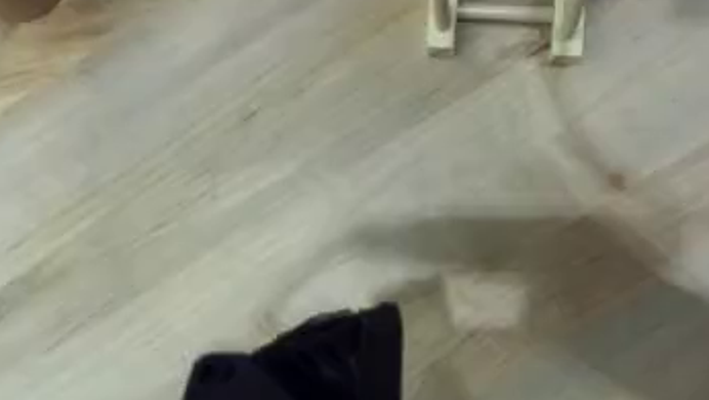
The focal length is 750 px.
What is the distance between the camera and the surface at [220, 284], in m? 0.422m
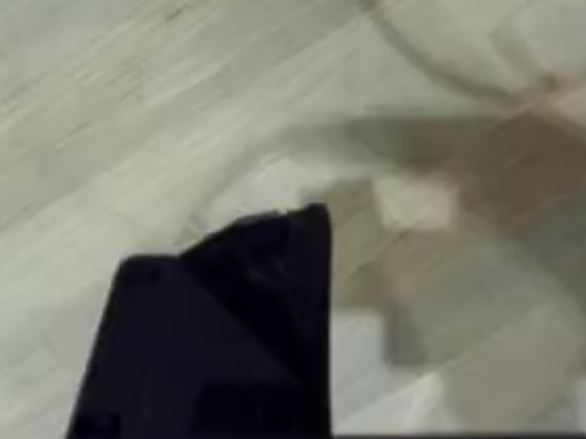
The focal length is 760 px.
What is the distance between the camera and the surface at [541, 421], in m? 0.395m
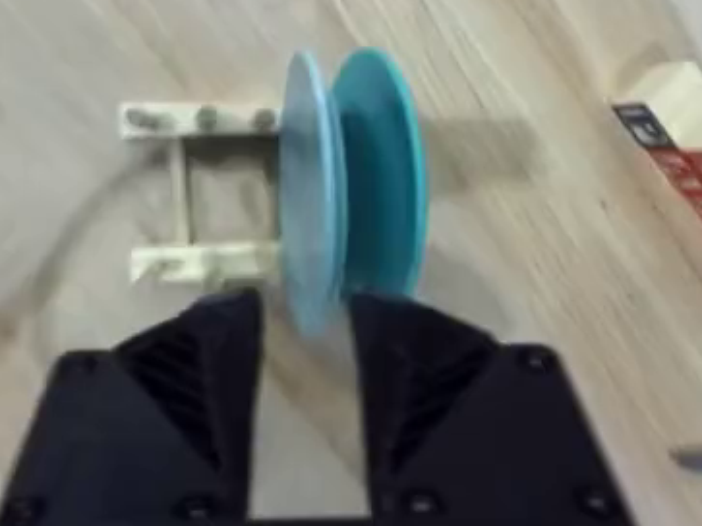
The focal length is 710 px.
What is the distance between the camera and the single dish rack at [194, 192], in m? 0.337m
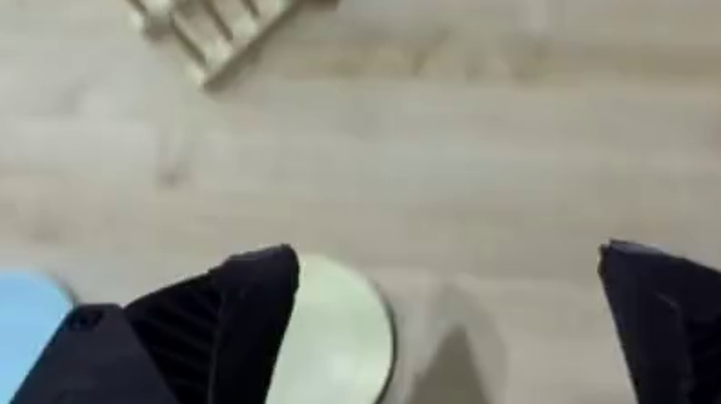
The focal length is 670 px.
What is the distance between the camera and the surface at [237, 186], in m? 0.460m
